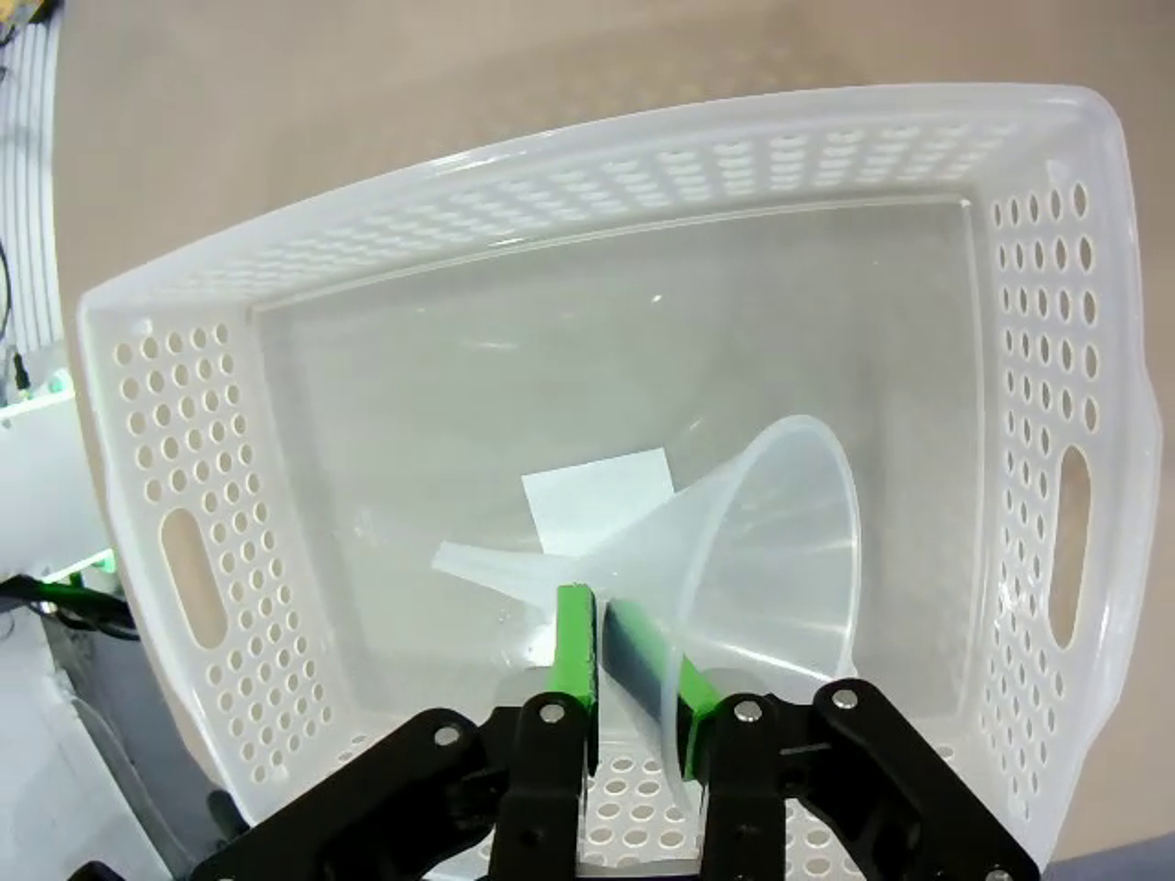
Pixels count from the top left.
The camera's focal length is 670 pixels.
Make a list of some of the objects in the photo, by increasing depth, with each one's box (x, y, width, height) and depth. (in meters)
white paper square: [521, 448, 153, 108], 0.227 m
white plastic basket: [81, 86, 1079, 775], 0.247 m

